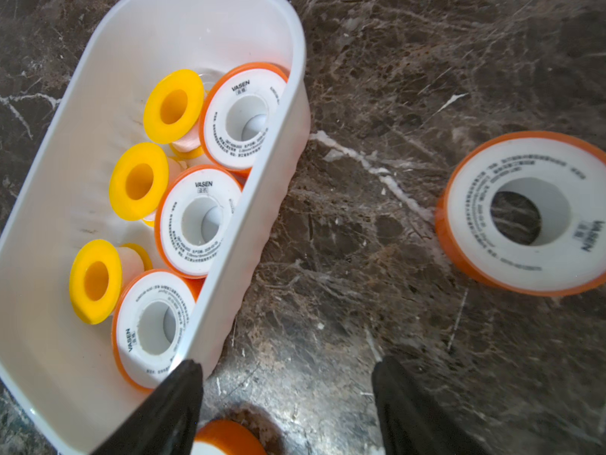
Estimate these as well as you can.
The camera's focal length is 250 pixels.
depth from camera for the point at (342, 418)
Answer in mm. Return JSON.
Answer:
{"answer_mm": 151}
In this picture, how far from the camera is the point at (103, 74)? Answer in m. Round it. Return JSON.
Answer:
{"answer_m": 0.17}
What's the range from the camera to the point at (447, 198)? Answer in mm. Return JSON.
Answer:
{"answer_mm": 133}
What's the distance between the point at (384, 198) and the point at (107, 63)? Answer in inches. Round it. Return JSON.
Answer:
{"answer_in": 8}
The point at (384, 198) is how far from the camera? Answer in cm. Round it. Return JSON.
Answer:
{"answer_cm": 17}
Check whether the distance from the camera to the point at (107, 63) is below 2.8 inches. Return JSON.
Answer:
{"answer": false}
